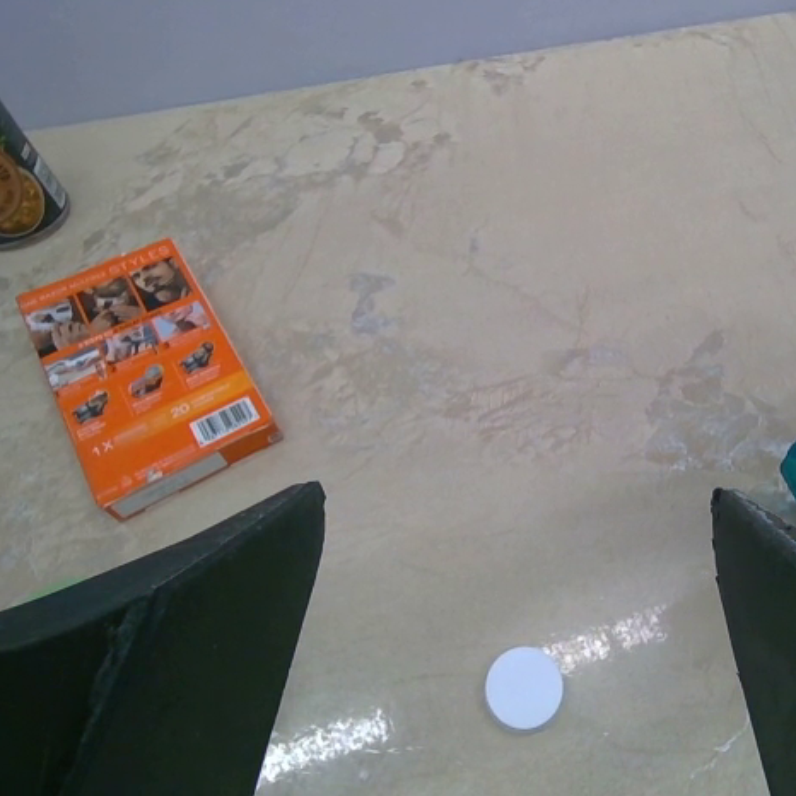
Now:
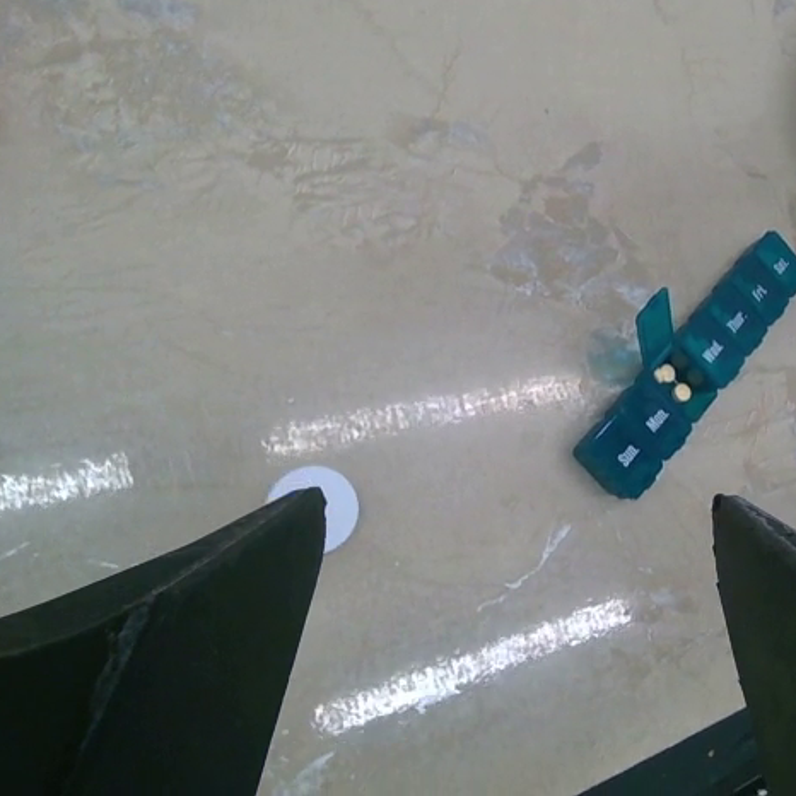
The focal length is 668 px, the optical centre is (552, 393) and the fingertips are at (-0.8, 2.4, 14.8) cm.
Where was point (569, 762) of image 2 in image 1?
out of view
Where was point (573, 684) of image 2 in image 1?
out of view
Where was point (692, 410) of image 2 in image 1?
out of view
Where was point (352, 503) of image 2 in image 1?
[556, 678]
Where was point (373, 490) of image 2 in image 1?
[572, 663]
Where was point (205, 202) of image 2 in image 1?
[417, 450]
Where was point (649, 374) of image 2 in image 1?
out of view
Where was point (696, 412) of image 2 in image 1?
out of view
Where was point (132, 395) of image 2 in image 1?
[378, 606]
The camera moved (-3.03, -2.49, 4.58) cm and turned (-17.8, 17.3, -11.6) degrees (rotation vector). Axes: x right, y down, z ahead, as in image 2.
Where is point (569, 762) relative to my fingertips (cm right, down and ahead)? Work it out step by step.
In image 1: out of view, so can't triangulate
Depth ~ 31.9 cm
Right of the camera ~ 0.8 cm
Down from the camera ~ 17.8 cm
From the fingertips = (right, down, depth) - fingertips = (0.8, 17.8, 31.9) - (-0.8, 2.4, 14.8) = (1.6, 15.4, 17.1) cm
Would the fingertips close on that exact spot? no
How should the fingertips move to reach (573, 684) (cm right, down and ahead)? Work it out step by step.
In image 1: out of view, so can't triangulate
Depth ~ 32.8 cm
Right of the camera = (x - centre x) * depth / focal length = (573 - 552) * 32.8 / 668 = 1.0 cm
Down from the camera = (y - centre y) * depth / focal length = (684 - 393) * 32.8 / 668 = 14.3 cm
From the fingertips = (right, down, depth) - fingertips = (1.0, 14.3, 32.8) - (-0.8, 2.4, 14.8) = (1.8, 11.9, 18.0) cm
Would the fingertips close on that exact spot? no
